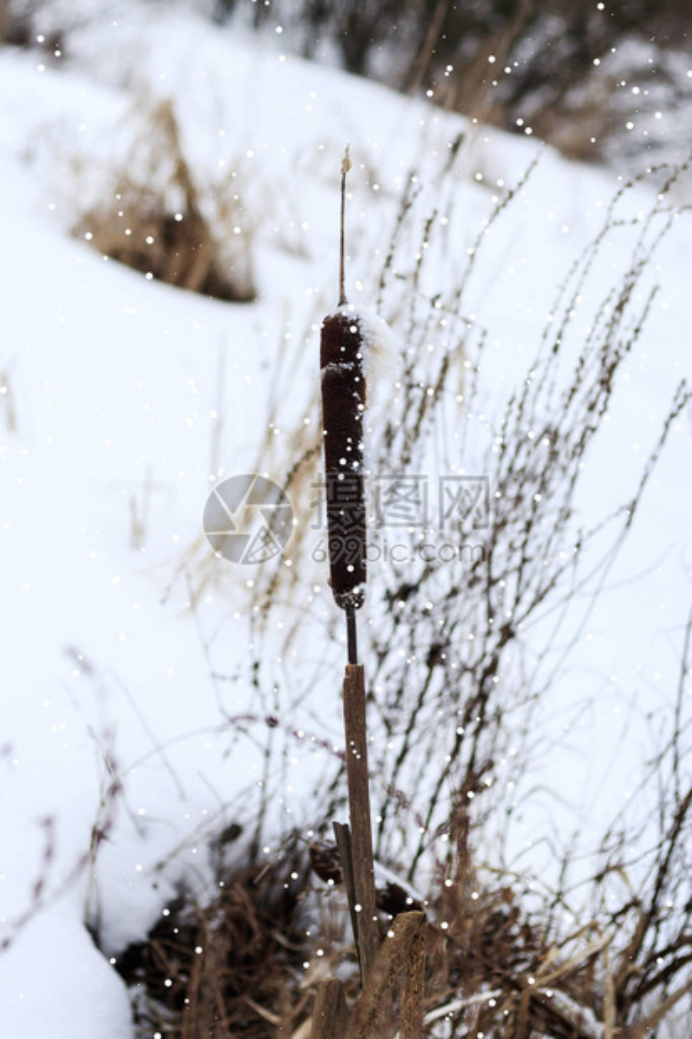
Input: Not the pixel distance, the real one: how far is the dry reed stalk seen at [347, 585] from the cattail seed head seen at [344, 453]? A rough figure will do.
Output: 3 in.
Input: Along the viewing direction, how far away is the thin pointed tip of cattail? A rough figure will do.
Output: 33 in.
Input: depth of the cattail seed head seen at [344, 453]
A rough figure will do.
Output: 35 in.
Input: The dry reed stalk seen at [347, 585] is how far from the camera? A rough figure will do.
Output: 35 in.
Input: Let me check the distance from the thin pointed tip of cattail seen at [342, 232] to point [340, 446]. A rough figure will do.
Output: 5 in.
Input: Which of point [372, 369] and point [77, 882] is the camera farther from?
Output: Point [77, 882].
Input: Report the depth value at point [340, 446]. A rough figure will do.
Output: 35 in.
